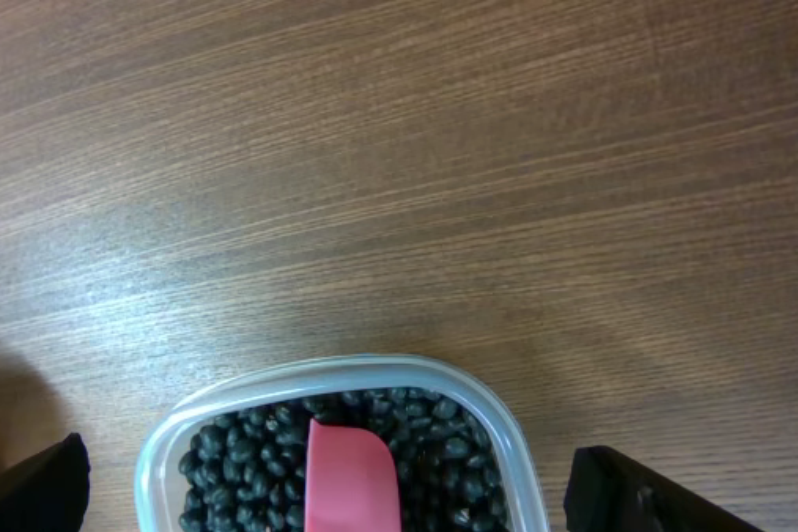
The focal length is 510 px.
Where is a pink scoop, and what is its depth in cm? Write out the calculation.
Pixel: (353, 506)
Endpoints: (306, 494), (397, 494)
Apparent span = 397 − 306 = 91 px
Real span ≈ 3.4 cm
Distance from the camera = focal length × real span / apparent span = 510 × 3.4 / 91 = 19.1 cm
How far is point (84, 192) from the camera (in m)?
0.308
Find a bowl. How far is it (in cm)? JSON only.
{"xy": [318, 376], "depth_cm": 19.4}
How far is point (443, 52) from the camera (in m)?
0.247
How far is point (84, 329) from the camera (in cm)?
31.1
